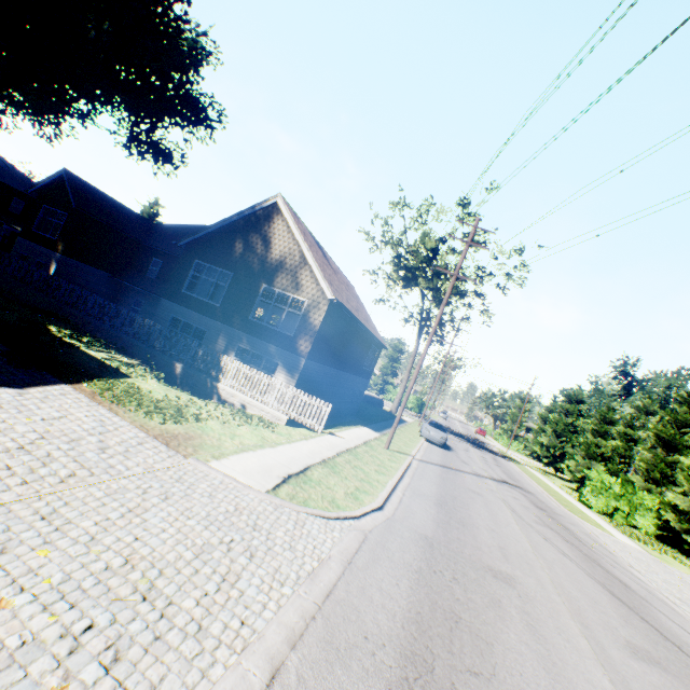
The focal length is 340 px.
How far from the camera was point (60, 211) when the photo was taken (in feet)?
80.9

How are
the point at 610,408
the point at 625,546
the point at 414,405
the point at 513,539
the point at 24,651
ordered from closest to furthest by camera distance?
the point at 24,651, the point at 513,539, the point at 625,546, the point at 610,408, the point at 414,405

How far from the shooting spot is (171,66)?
2497 cm

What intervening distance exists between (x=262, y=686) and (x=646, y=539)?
28634 millimetres

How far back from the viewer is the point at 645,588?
36.9ft

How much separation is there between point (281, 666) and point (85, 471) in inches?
158

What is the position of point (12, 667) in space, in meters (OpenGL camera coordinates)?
(-2.41, -2.34, -2.50)

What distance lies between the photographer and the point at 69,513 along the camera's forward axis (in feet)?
14.0

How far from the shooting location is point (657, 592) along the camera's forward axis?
1133 centimetres

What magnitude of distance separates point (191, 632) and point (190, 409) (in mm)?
7549

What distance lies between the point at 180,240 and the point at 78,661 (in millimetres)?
21149

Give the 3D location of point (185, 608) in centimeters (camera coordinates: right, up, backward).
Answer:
(-166, -274, -359)

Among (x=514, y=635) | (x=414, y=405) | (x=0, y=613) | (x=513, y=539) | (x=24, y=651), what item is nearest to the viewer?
(x=24, y=651)

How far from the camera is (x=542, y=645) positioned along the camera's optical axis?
566cm

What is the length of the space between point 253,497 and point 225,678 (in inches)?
137

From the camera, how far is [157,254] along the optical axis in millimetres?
28078

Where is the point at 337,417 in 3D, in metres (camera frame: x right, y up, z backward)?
(-0.54, -5.61, -26.59)

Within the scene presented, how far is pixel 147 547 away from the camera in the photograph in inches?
165

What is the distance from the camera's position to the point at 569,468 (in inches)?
1405

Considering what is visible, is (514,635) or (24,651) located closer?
(24,651)

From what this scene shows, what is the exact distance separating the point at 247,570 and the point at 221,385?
11991 millimetres

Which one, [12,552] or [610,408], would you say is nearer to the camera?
[12,552]

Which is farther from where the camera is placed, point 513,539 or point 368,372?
point 368,372
